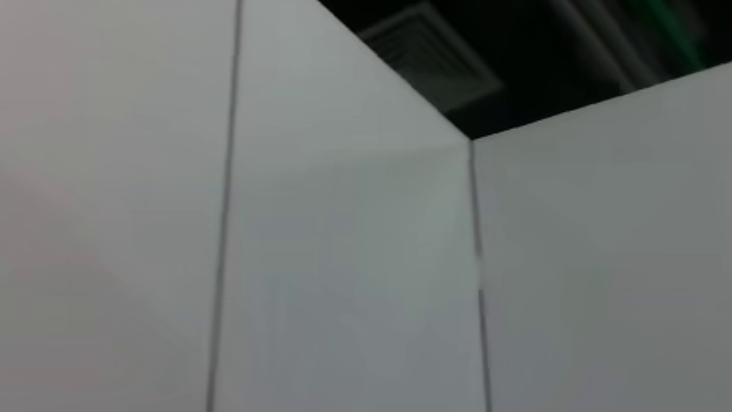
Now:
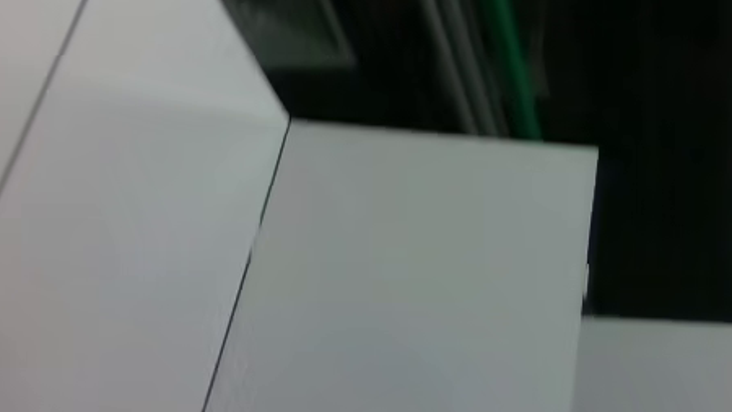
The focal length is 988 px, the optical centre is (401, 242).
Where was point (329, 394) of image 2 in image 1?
[620, 405]
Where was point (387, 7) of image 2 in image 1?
[514, 16]
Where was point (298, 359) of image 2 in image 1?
[571, 378]
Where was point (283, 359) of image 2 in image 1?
[556, 384]
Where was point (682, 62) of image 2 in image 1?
out of view
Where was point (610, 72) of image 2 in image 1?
out of view
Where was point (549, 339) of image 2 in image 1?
out of view
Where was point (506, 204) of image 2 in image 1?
out of view
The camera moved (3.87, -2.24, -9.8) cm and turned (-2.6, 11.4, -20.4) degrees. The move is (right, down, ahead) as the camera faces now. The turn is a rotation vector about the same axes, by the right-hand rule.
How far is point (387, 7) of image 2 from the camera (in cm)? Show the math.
Same point in image 1: (514, 16)
Lens distortion: small
With the camera's turn undone = (514, 16) rotated by (2.6, -11.4, 20.4) degrees = (401, -9)
Disparity in y = -9 - 7 = -16 px
Pixels from centre = -9 - 242 = -251 px
Depth = (focal length * move down - pixels from centre * move ahead) / disparity = (988 * (-2.24) - (-251) * (-9.8)) / (-16) = (-2213.12 - 2459.8) / (-16) = -4672.92 / (-16) = 292.1 cm
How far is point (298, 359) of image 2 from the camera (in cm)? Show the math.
Same point in image 1: (571, 378)
Lens distortion: small
With the camera's turn undone = (571, 378) rotated by (2.6, -11.4, 20.4) degrees = (327, 348)
Disparity in x = 327 - 298 = 29 px
Pixels from centre = 327 - 401 = -74 px
Depth = (focal length * move right - pixels from centre * move ahead) / disparity = (988 * 3.87 - (-74) * (-9.8)) / 29 = (3823.56 - 725.2) / 29 = 3098.36 / 29 = 106.8 cm
